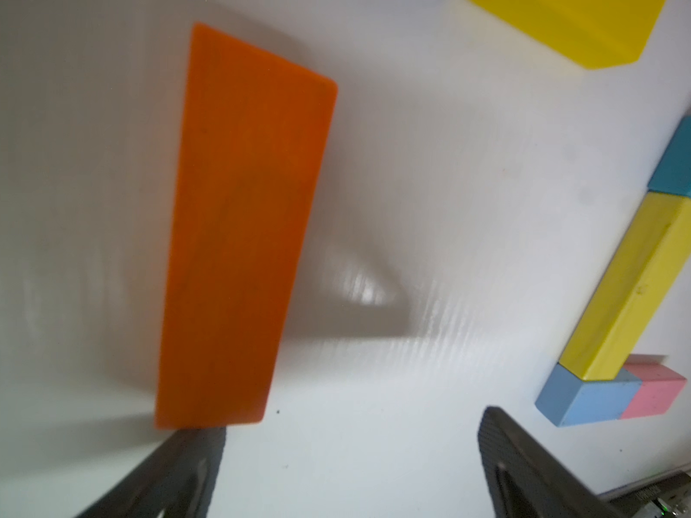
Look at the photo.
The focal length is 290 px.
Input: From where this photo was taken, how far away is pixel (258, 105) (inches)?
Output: 2.3
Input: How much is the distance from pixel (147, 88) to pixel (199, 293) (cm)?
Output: 4.3
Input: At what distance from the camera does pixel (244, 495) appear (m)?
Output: 0.115
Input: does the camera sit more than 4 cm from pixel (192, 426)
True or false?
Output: True
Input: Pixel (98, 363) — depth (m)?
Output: 0.081
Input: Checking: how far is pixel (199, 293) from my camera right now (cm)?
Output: 6.9
